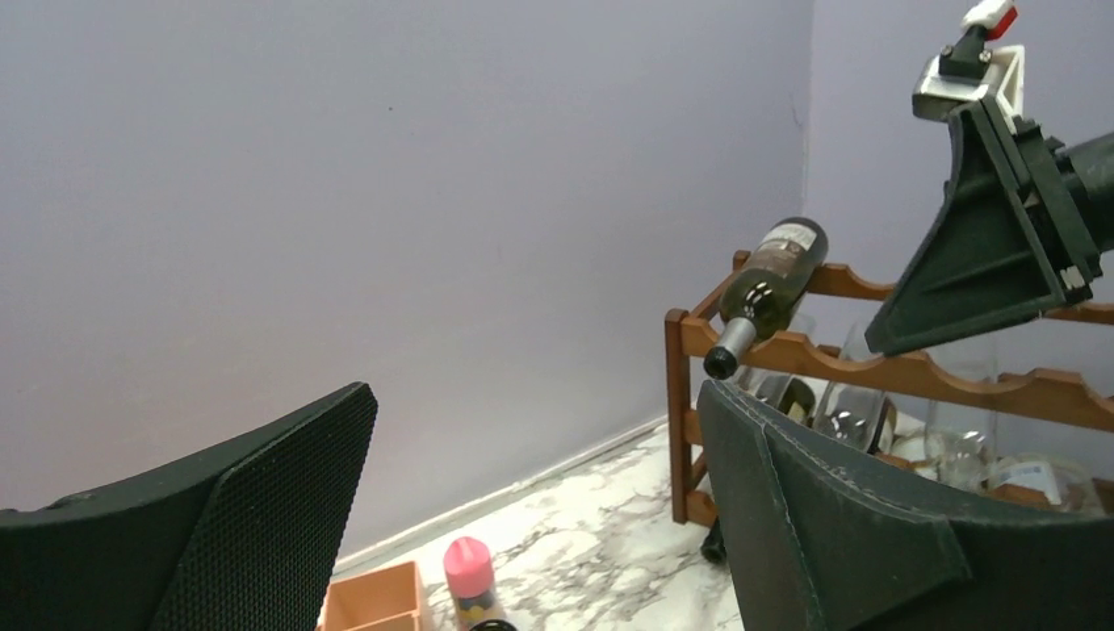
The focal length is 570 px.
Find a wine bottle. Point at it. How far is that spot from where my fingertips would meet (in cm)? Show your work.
Where the fingertips would meet: at (534, 394), depth ≈ 14.9 cm
Wine bottle: at (769, 279), depth ≈ 57.3 cm
Forward = object depth - fingertip depth = 57.3 - 14.9 = 42.4 cm
Right of the fingertips ≈ 21.6 cm
Down from the fingertips ≈ -6.2 cm
Straight-line distance = √(forward² + right² + down²) = √(42.4² + 21.6² + (-6.2)²) = 48.0 cm
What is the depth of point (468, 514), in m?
0.74
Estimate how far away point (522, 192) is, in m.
0.65
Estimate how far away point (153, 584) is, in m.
0.07
